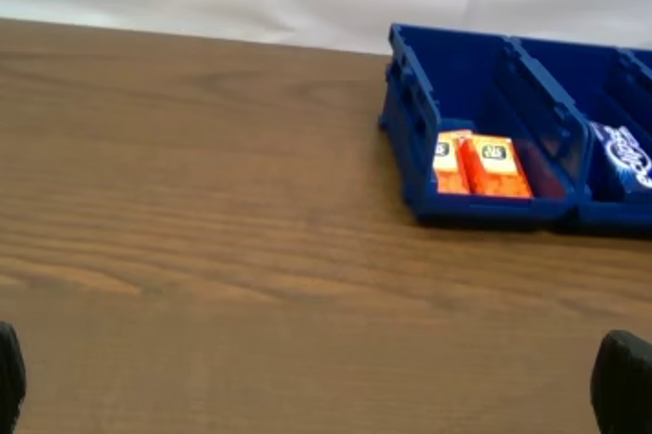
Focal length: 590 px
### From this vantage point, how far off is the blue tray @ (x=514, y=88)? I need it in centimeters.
44.9 cm

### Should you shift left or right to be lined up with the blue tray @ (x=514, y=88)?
Right

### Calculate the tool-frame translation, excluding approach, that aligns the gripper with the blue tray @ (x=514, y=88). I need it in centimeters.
Right 14.3 cm and down 8.7 cm

